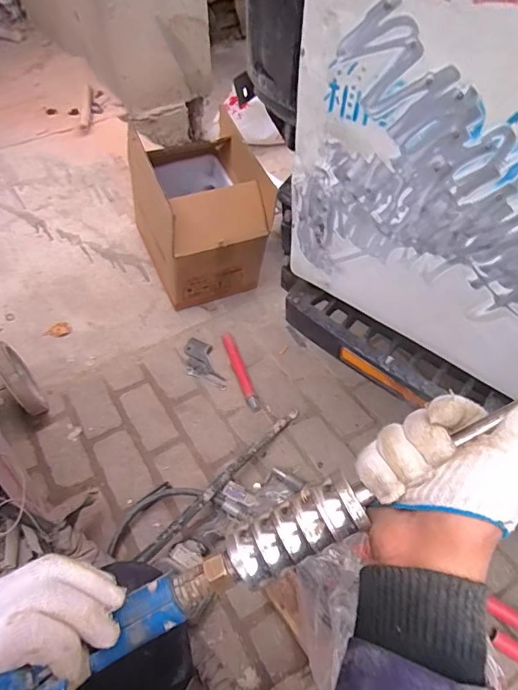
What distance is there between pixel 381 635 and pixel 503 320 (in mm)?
323

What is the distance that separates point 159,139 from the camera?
177.9cm

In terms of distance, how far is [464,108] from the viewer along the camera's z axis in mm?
376

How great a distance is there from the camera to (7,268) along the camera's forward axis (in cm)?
127.9

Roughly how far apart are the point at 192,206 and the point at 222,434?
21.09 inches

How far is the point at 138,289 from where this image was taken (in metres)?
1.31

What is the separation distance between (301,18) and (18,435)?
990 mm

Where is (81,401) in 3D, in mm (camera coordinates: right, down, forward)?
(-439, 141, 1091)

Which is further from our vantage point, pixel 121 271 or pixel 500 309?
pixel 121 271

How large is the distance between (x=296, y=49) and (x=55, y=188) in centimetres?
125.3

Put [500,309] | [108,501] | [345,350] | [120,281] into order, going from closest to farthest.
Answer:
[500,309] < [345,350] < [108,501] < [120,281]

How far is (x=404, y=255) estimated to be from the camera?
0.49 m

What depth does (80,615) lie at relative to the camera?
0.29 meters

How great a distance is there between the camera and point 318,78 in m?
0.45

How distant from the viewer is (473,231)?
42.7cm

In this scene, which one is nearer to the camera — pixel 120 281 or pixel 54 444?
pixel 54 444

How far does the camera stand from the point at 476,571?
0.874 feet

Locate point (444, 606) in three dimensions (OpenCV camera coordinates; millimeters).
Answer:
(107, 151, 257)

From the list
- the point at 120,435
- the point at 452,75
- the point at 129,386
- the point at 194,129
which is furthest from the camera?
the point at 194,129

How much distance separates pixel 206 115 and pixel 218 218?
3.396ft

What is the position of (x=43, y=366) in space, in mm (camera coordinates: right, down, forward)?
(-559, 56, 1143)

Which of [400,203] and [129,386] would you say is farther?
[129,386]

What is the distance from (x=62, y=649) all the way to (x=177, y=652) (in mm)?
298
